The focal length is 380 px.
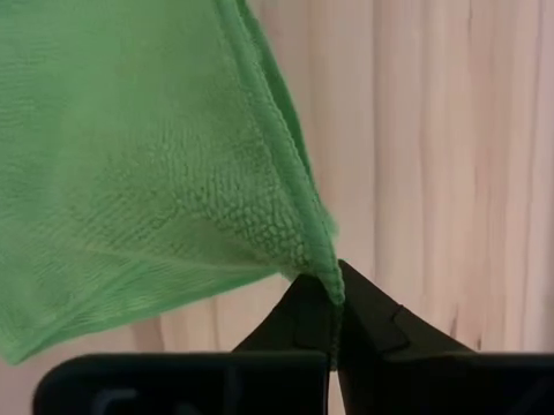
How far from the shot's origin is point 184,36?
0.524 ft

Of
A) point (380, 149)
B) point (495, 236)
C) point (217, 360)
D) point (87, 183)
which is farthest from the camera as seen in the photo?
point (495, 236)

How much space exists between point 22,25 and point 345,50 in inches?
5.35

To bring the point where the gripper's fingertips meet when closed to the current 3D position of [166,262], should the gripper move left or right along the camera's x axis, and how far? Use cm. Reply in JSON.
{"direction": "left", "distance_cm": 6.5}

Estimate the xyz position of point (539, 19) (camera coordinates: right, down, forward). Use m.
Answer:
(0.143, -0.102, 0.194)

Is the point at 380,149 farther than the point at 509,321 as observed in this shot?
No

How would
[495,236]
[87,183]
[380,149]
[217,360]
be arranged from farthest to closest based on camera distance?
[495,236] > [380,149] > [87,183] > [217,360]

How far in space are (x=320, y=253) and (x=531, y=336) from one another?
21.5 centimetres

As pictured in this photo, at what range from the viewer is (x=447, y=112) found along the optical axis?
0.639 feet

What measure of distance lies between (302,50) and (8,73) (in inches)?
4.83

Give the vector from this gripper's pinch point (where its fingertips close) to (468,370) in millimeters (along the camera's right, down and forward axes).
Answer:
(3, -3, -71)

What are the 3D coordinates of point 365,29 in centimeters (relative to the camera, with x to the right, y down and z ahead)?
(4.3, -8.7, 18.0)

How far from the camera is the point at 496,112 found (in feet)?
0.65

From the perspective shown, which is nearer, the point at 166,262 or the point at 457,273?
the point at 166,262

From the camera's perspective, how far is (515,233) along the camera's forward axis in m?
0.21

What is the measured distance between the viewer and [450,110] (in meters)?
0.20

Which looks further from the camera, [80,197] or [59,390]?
[80,197]

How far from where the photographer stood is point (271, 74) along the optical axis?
0.579ft

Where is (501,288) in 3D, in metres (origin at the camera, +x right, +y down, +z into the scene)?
(0.138, 0.050, 0.220)

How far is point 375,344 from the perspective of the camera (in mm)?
63

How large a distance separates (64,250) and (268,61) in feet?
0.41

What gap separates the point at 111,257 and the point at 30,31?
95 mm

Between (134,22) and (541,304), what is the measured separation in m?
0.28

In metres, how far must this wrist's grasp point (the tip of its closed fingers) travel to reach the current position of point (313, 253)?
0.01

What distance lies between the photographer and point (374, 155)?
192 millimetres

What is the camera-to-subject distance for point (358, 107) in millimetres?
187

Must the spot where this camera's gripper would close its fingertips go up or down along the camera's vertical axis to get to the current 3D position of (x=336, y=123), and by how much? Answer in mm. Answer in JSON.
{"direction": "up", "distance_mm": 61}
